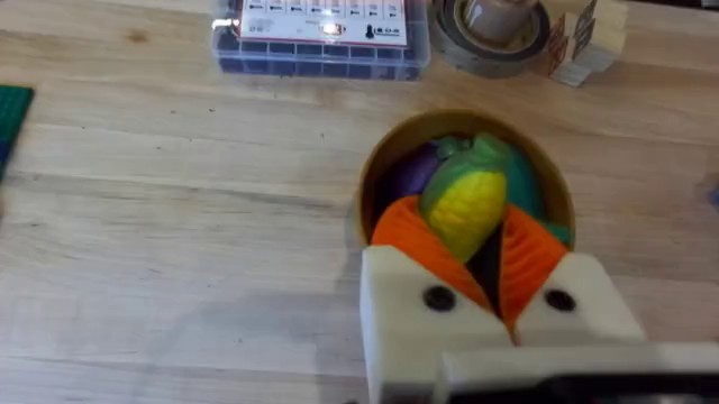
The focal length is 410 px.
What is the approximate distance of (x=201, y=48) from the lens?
0.43 metres

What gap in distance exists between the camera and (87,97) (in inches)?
15.29

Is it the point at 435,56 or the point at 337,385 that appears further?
the point at 435,56

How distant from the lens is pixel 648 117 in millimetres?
449

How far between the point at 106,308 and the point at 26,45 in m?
0.29

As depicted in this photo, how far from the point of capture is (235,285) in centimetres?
32.6

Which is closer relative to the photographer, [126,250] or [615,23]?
[126,250]

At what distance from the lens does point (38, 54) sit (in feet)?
1.32

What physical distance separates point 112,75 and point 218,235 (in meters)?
0.20

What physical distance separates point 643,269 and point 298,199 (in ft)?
1.04

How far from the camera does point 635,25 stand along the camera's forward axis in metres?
0.51

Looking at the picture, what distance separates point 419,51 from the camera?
0.42 metres

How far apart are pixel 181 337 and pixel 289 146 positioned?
0.19 metres

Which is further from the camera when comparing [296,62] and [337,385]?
[296,62]

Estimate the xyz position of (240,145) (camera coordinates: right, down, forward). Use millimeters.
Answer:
(-108, -57, 383)

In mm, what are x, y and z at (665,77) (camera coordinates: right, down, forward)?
(363, -150, 479)

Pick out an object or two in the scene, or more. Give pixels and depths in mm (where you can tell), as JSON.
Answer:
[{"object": "tape roll", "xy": [479, 61], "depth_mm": 422}, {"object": "clear parts box", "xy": [320, 31]}, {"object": "vegetable", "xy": [463, 202]}, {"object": "bucket", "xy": [375, 178], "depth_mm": 303}]

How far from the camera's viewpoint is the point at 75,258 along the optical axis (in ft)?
1.05
